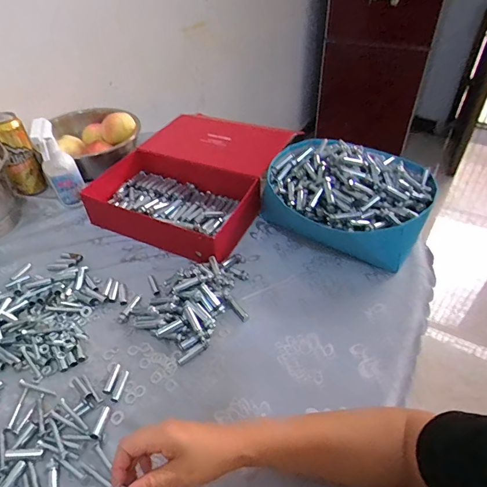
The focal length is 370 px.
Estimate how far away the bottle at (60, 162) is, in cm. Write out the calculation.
Edges: (36, 118), (76, 204)
Real size ≈ 18.6 cm
Apparent size = √((76 - 36)² + (204 - 118)²) = 95 px
Depth = focal length × real size / apparent size = 370 × 18.6 / 95 = 72.4 cm
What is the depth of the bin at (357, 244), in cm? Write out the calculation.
Edges: (268, 167), (417, 241)
Real size ≈ 31.0 cm
Apparent size = √((417 - 268)² + (241 - 167)²) = 166 px
Depth = focal length × real size / apparent size = 370 × 31.0 / 166 = 69.1 cm
